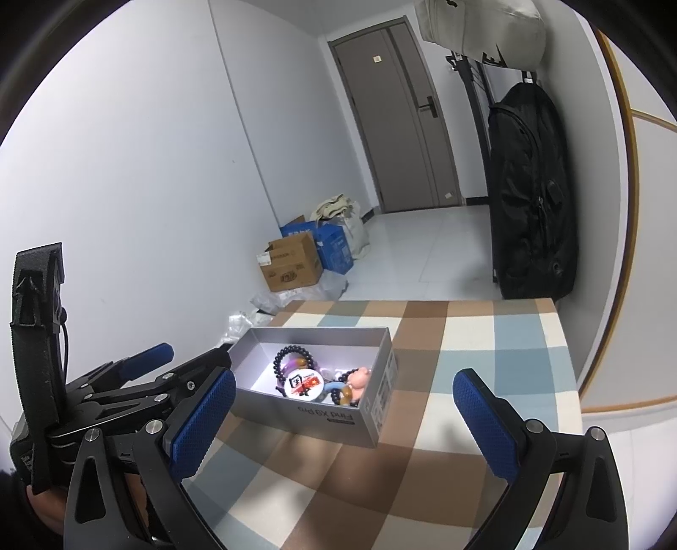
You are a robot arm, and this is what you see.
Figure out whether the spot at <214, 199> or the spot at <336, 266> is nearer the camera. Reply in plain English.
The spot at <214, 199>, it seems.
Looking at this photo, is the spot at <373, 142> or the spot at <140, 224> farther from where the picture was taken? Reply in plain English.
The spot at <373, 142>, it's more distant.
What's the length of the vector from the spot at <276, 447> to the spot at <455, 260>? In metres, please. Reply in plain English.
Best guess: 1.34 metres.
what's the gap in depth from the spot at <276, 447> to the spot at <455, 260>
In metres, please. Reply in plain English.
by 1.12 metres
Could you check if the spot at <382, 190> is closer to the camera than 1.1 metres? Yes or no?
no
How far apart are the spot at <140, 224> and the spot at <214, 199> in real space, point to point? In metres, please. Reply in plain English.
Straight line: 0.39 metres.
